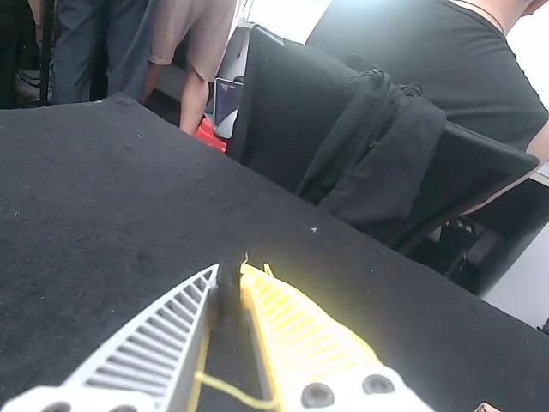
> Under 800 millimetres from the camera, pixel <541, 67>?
Nope.
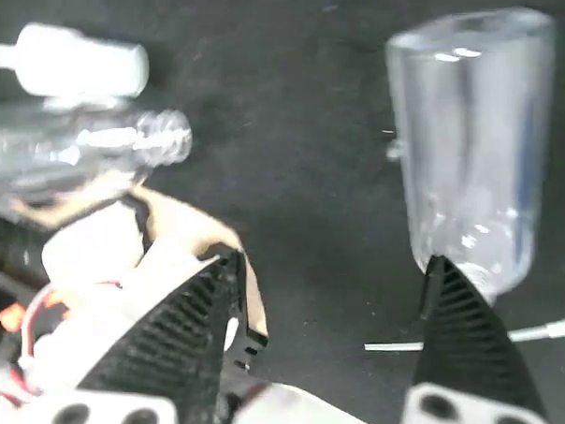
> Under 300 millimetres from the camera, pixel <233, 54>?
Yep.
